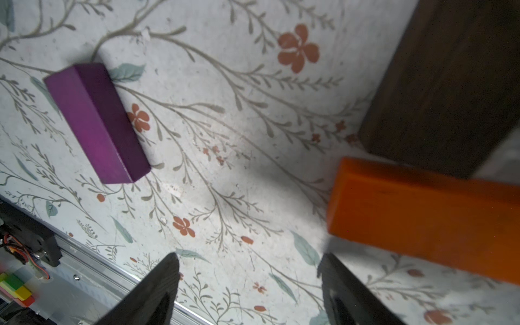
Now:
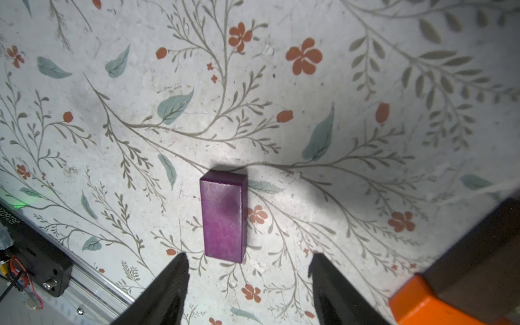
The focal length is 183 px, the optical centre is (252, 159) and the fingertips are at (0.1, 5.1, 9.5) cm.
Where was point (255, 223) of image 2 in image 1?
[143, 131]
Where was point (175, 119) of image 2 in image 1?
[14, 19]
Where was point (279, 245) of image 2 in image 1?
[177, 153]
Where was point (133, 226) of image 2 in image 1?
[62, 177]
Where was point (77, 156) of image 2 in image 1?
out of view
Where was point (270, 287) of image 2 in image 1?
[195, 214]
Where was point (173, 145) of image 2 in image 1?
[31, 58]
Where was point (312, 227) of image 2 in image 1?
[197, 112]
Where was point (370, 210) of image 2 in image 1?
[248, 51]
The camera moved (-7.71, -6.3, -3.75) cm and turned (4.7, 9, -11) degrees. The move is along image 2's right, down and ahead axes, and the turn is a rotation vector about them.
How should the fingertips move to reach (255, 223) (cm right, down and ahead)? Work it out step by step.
Same point in image 1: (143, 131)
Lens distortion: small
Corrected for the turn = (143, 131) rotated by (-4.7, -9, 11) degrees = (109, 119)
Shift in x = 109 − 255 = -146 px
Pixels from centre = 109 − 252 = -143 px
Depth = (focal length × move right − pixels from centre × move ahead) / shift = (183 × (-7.71) − (-143) × (-3.75)) / (-146) = (-1410.93 − 536.25) / (-146) = -1947.18 / (-146) = 13.3 cm
Right of the camera ≈ 0.2 cm
Down from the camera ≈ 4.4 cm
Offset = (right, down, depth) − fingertips = (0.2, 4.4, 13.3) − (0.1, 5.1, 9.5) = (0.1, -0.7, 3.8) cm
Would closing now pinch that exact spot? no
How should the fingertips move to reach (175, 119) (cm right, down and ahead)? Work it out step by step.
Same point in image 1: (14, 19)
Lens distortion: small
Corrected for the turn = (14, 19) rotated by (-4.7, -9, 11) degrees = (-19, -39)
Shift in x = -19 − 175 = -194 px
Pixels from centre = -19 − 252 = -271 px
Depth = (focal length × move right − pixels from centre × move ahead) / shift = (183 × (-7.71) − (-271) × (-3.75)) / (-194) = (-1410.93 − 1016.25) / (-194) = -2427.18 / (-194) = 12.5 cm
Right of the camera ≈ -5.2 cm
Down from the camera ≈ -2.5 cm
Offset = (right, down, depth) − fingertips = (-5.2, -2.5, 12.5) − (0.1, 5.1, 9.5) = (-5.3, -7.6, 3.0) cm
Would closing now pinch that exact spot? no
